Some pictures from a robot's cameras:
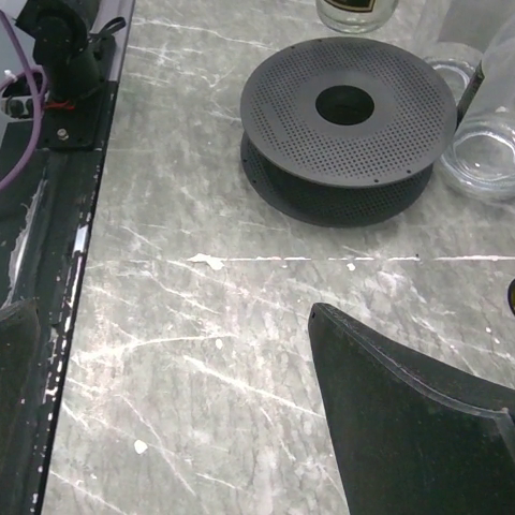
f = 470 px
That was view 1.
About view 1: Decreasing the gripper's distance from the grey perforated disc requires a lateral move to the right.
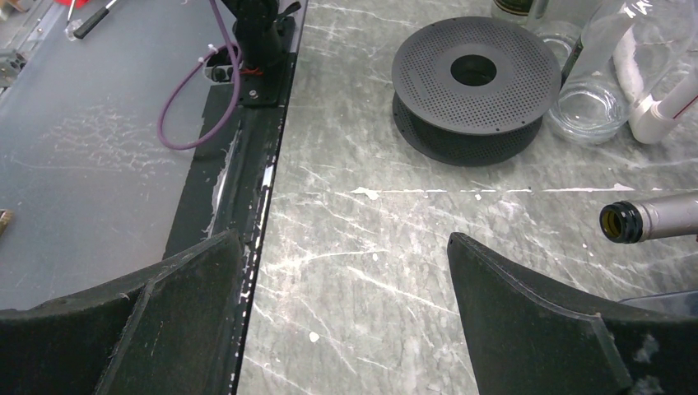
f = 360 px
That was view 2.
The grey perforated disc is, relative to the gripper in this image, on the right.
